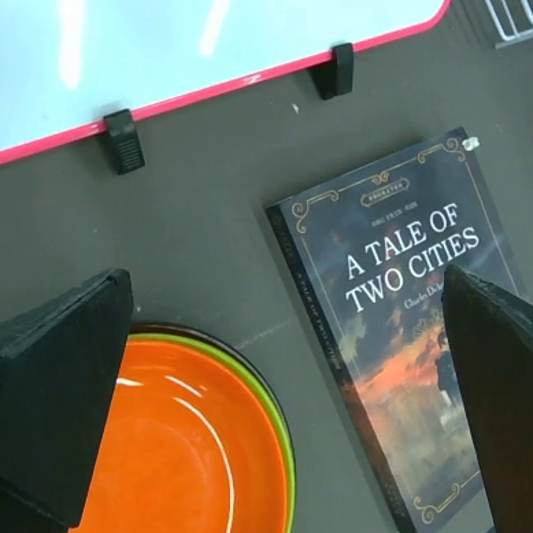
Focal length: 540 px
Direction check: does moving the orange plate at pixel column 189, row 467 to the whiteboard at pixel column 10, row 13 mean going left or right in the image?
=> left
Across the image, toward the book at pixel column 370, row 239, which way does the whiteboard at pixel column 10, row 13 need to go? Left or right?
=> right
If the robot picked up the book at pixel column 370, row 239 and set it down at the whiteboard at pixel column 10, row 13, would the object move farther from the camera or closer to the camera?
=> closer
The book at pixel column 370, row 239 doesn't move. Which direction in the frame, up or down, does the whiteboard at pixel column 10, row 13 have to travel to reach it?
=> down
As seen in the frame, should the book at pixel column 370, row 239 be carried up or down to reach the orange plate at pixel column 189, row 467?
=> down
